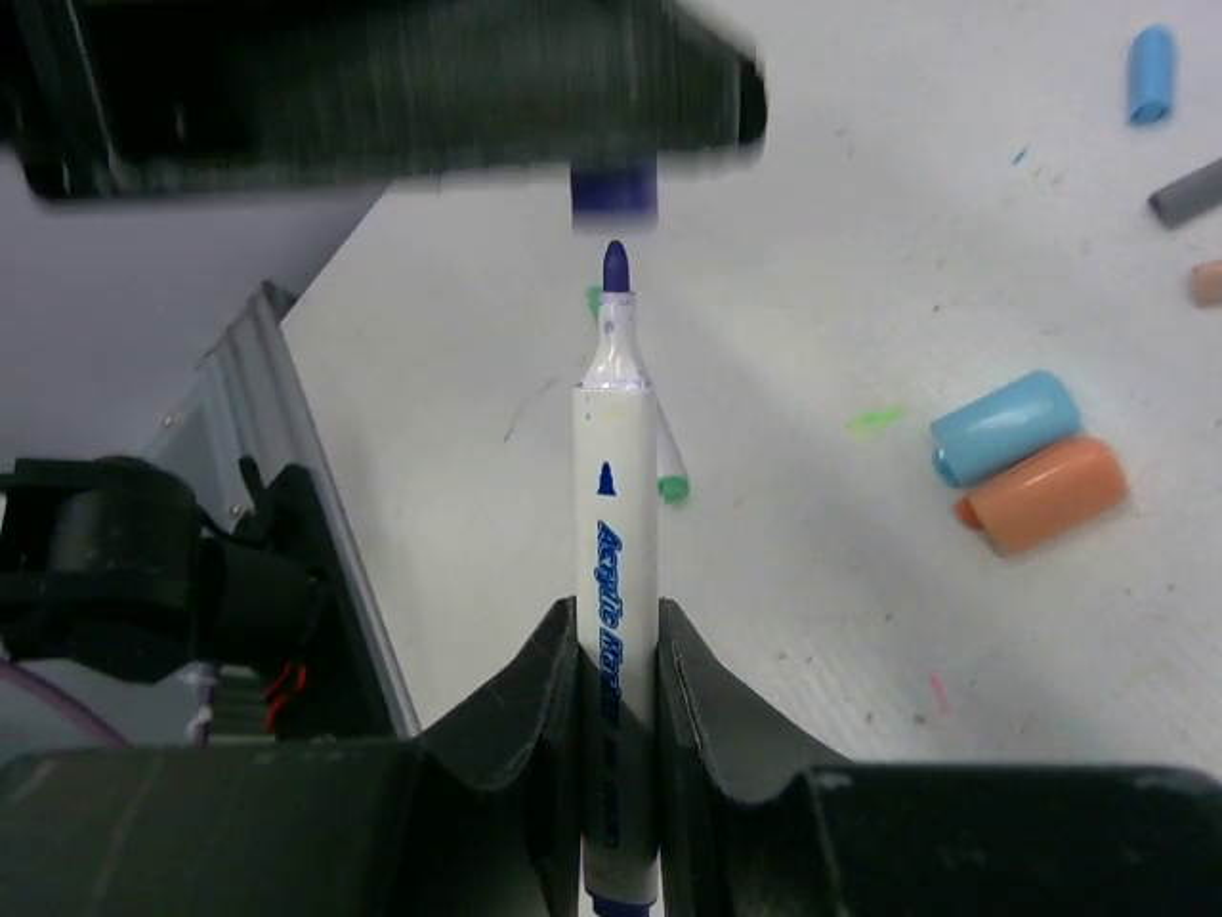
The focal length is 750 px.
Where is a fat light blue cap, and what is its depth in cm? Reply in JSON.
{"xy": [1028, 415], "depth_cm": 22.9}
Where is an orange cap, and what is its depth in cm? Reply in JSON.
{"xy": [1072, 482], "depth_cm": 21.6}
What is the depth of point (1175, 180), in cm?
24.2
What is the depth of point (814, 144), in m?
0.33
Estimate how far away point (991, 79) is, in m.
0.29
